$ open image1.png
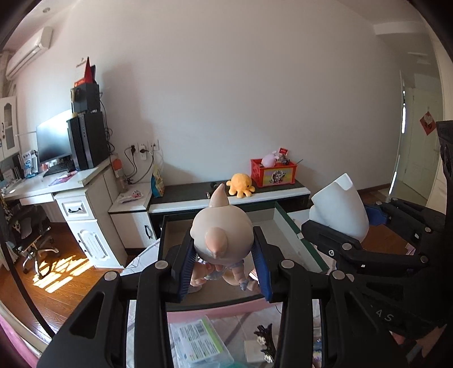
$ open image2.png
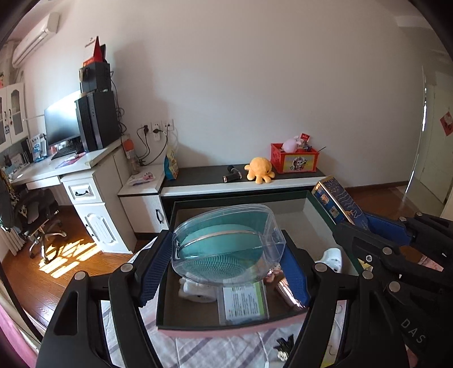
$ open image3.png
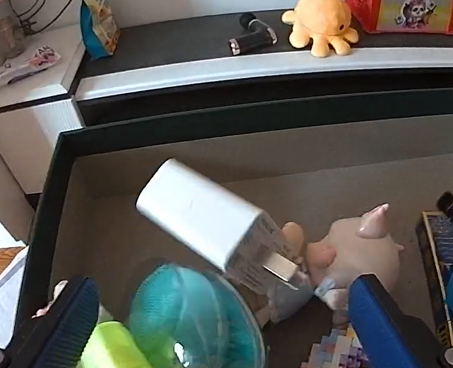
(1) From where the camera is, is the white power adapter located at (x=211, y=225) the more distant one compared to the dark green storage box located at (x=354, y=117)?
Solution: No.
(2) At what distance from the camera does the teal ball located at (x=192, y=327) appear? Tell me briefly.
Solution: 0.125 m.
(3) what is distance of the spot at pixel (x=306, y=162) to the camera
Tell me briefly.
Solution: Close to 0.222 m.
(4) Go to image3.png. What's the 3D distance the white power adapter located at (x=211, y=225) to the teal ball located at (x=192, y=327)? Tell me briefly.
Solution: approx 0.038 m
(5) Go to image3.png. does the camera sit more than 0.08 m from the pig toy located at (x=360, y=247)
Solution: Yes.
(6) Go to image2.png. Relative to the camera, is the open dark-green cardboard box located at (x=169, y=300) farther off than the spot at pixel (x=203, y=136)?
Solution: No.
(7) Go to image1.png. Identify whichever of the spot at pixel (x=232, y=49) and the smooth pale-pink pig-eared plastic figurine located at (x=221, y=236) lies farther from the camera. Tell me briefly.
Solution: Farther: the spot at pixel (x=232, y=49)
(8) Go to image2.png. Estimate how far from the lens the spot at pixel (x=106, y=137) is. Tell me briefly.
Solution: About 0.908 m.
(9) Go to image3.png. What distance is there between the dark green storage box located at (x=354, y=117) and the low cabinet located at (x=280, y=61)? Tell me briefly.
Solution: Approximately 0.728 m.
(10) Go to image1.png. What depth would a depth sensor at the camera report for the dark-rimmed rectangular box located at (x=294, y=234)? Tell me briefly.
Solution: Around 0.340 m.
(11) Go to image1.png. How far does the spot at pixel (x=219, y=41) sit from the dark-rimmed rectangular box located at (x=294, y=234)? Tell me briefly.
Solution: Close to 1.396 m.
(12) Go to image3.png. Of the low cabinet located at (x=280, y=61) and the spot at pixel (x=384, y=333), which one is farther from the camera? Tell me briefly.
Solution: The low cabinet located at (x=280, y=61).
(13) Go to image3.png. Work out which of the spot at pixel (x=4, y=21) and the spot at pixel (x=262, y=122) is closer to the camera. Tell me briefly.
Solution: It looks like the spot at pixel (x=262, y=122) is nearer.
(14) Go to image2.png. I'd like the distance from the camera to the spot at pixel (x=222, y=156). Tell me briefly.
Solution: The camera is 1.328 m from the spot at pixel (x=222, y=156).
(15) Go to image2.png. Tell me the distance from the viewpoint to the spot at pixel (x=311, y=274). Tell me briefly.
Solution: Estimated at 0.068 m.
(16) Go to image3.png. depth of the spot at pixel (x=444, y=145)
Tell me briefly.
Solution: Somewhere near 0.223 m.
